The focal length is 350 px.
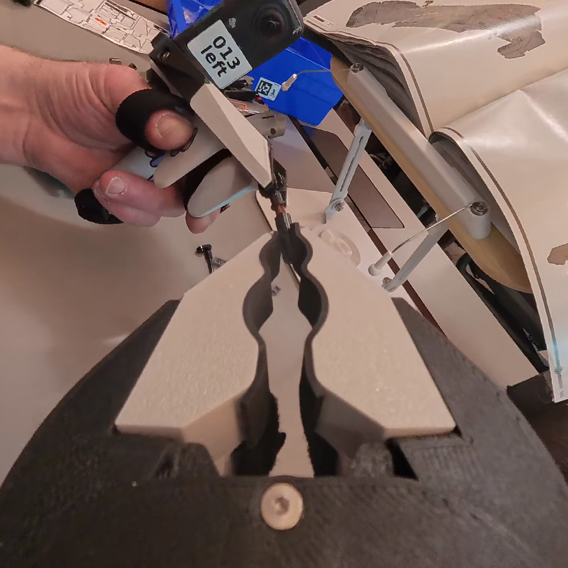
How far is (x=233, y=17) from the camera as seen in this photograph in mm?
226

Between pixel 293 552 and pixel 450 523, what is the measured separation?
0.022 metres

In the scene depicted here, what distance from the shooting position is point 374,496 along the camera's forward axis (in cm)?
5.2

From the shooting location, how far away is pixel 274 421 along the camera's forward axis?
276 millimetres

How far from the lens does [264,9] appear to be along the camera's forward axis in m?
0.224

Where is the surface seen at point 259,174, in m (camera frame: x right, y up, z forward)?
(-0.011, 0.049, 0.152)

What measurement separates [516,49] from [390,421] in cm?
35.0

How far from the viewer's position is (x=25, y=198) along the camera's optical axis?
11.07 inches

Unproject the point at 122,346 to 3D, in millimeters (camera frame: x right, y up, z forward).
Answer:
(-37, -14, 81)

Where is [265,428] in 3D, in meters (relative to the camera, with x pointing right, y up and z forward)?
(-0.014, -0.107, 0.268)

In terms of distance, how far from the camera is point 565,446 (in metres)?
0.363

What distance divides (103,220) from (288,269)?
19.8 centimetres

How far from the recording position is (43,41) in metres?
0.408

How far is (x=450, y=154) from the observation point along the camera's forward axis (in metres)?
0.274

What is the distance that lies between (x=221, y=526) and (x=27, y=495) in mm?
32

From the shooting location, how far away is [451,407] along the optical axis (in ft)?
0.226
